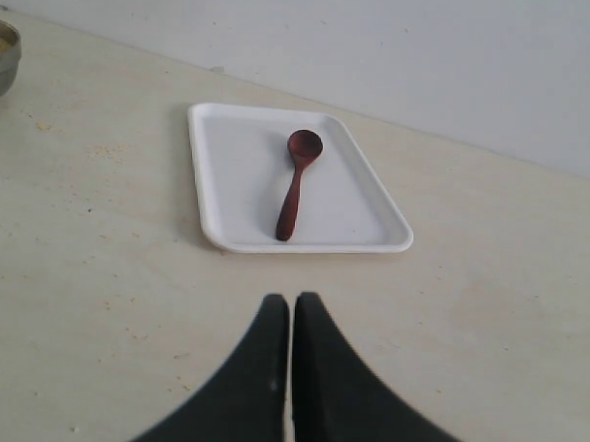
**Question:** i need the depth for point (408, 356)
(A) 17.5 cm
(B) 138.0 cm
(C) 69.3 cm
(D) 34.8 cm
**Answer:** (D)

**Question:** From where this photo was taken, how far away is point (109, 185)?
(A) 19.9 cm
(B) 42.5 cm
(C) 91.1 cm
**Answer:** (B)

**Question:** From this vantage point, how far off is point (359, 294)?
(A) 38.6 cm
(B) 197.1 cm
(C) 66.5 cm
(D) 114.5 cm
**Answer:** (A)

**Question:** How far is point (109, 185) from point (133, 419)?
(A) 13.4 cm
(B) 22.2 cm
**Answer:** (B)

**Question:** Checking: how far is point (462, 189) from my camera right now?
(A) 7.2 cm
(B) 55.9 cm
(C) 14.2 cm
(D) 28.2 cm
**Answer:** (B)

